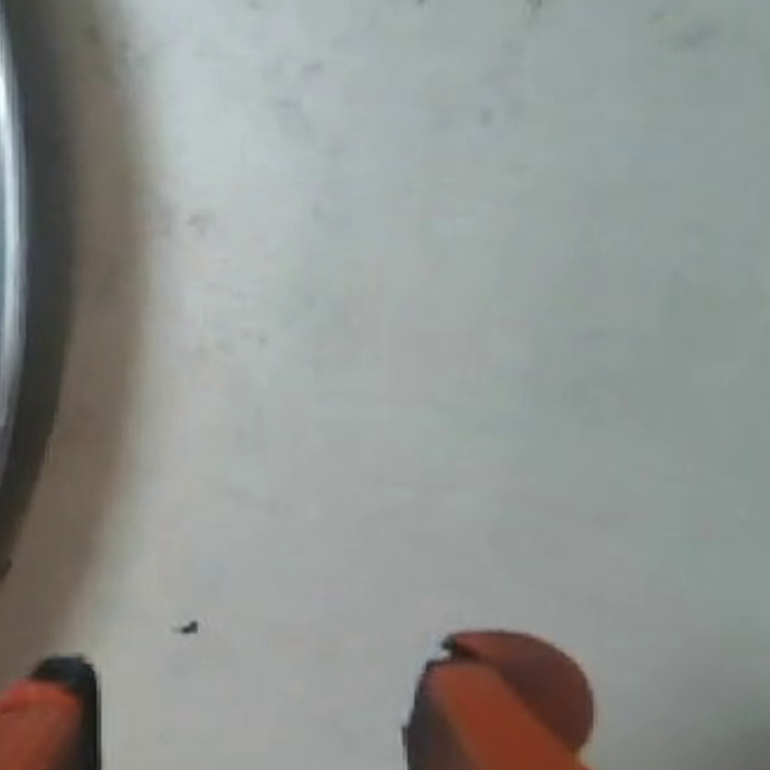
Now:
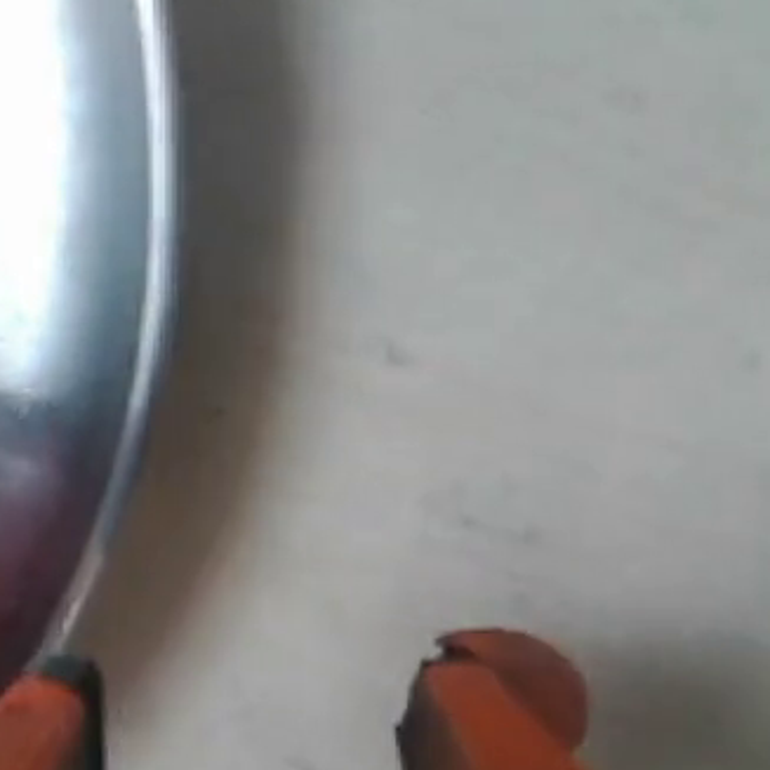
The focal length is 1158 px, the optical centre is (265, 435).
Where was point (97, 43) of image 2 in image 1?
out of view
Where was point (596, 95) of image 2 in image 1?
out of view
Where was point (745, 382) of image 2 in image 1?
out of view
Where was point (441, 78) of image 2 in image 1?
out of view
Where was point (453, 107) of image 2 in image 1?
out of view
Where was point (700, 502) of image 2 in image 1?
out of view
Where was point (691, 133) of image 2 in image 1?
out of view
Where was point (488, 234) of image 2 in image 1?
out of view
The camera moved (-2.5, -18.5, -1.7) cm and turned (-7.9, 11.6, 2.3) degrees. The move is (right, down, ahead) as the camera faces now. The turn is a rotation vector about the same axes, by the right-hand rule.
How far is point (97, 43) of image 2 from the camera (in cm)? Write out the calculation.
Same point in image 1: out of view, so can't triangulate
Depth by eye ≈ 15.4 cm
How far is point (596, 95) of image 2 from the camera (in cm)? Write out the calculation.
Same point in image 1: out of view, so can't triangulate
Depth by eye ≈ 14.1 cm
